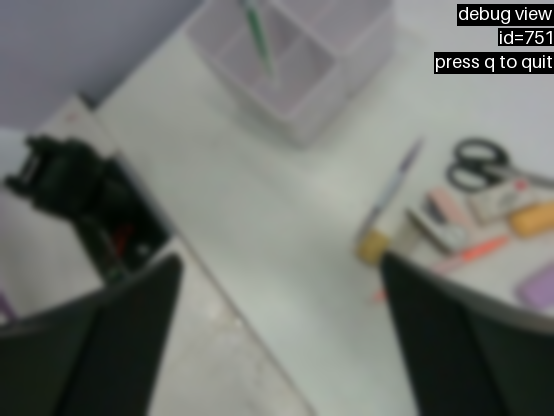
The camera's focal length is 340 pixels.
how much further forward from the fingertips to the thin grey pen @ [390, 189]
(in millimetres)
approx. 174 mm
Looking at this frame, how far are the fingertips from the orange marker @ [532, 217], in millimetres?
approx. 277 mm
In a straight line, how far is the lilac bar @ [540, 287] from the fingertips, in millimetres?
approx. 262 mm
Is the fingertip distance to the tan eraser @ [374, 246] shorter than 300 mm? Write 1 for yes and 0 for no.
1
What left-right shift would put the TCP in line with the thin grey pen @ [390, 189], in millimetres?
right 116 mm
